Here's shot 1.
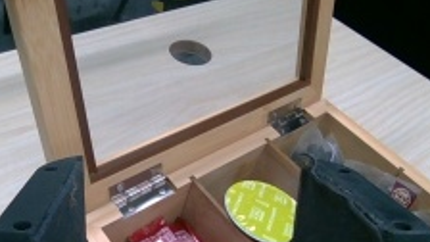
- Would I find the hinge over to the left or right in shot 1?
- left
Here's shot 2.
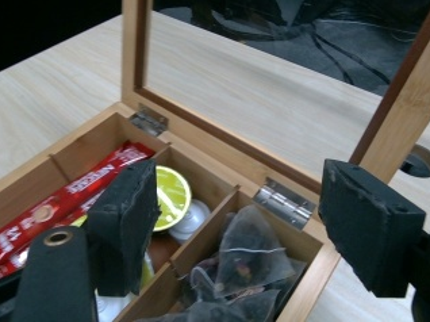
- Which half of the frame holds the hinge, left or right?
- right
